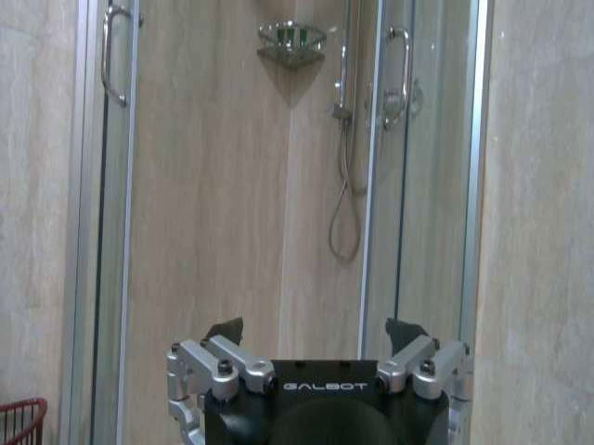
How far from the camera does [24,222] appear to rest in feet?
2.841

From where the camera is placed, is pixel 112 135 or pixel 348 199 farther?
pixel 348 199

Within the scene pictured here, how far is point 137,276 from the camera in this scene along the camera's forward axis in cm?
104.4

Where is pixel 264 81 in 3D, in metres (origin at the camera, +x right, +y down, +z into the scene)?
(-0.159, -0.499, 1.385)

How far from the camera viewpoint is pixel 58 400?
891 mm

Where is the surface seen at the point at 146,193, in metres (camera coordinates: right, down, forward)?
(-0.546, -0.087, 1.069)

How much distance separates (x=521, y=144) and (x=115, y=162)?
976 mm

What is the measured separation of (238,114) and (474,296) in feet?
3.352

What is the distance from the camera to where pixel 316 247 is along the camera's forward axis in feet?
4.246

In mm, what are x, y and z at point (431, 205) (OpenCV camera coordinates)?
(412, -48, 944)

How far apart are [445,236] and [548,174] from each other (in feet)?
0.886

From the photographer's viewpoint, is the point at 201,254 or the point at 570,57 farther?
the point at 201,254

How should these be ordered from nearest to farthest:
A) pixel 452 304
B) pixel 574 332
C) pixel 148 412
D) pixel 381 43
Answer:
pixel 381 43
pixel 574 332
pixel 452 304
pixel 148 412

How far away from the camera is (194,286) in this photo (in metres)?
1.203

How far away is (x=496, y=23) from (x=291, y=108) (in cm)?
87.0

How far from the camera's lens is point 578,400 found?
681 millimetres

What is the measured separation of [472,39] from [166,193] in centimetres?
106.4

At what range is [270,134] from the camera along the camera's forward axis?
1.412 m

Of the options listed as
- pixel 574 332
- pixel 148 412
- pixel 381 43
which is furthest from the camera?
pixel 148 412

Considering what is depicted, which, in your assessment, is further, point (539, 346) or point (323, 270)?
point (323, 270)

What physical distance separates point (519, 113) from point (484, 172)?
13.3 centimetres

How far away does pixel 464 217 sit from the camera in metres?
0.868

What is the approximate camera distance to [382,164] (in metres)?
0.609
